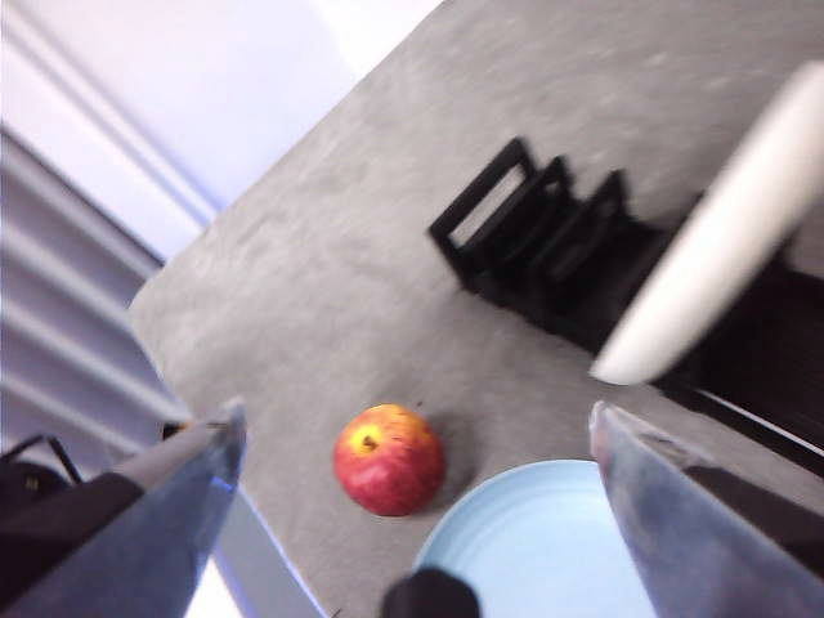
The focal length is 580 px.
[request] Let me know the depth of the apple. In inches, please.
[reply] ~14.8 inches
[request] Width across the apple, please. In inches, please.
[reply] ~3.0 inches
[request] What is the distance between the blue plate @ (541, 547) and the apple @ (389, 458), measured point to point, in inches?
[reply] ~4.3 inches
